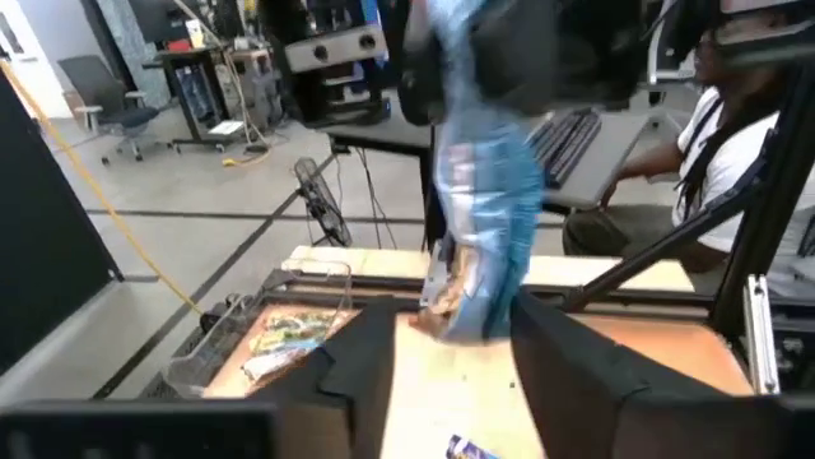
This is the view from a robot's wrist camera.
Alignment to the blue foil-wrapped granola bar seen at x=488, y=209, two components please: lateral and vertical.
8 millimeters right, then 27 millimeters up

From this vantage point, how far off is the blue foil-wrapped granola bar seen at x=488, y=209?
97 millimeters

